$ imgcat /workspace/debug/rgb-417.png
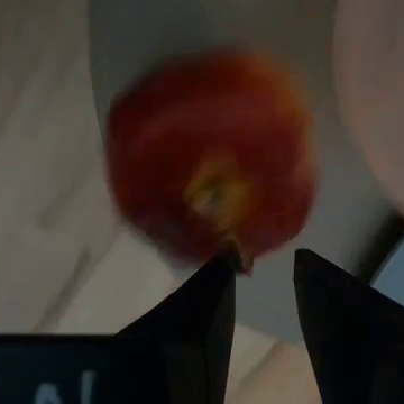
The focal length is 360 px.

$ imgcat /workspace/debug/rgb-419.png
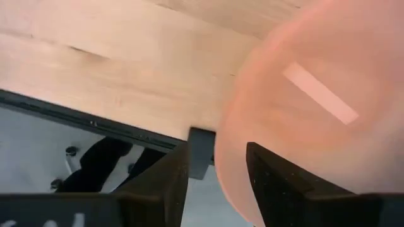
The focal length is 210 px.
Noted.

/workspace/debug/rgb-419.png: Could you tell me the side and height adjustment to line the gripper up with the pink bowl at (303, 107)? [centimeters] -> right: 7.2 / up: 0.3
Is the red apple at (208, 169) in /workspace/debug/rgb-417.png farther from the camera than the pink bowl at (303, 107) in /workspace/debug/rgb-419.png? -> No
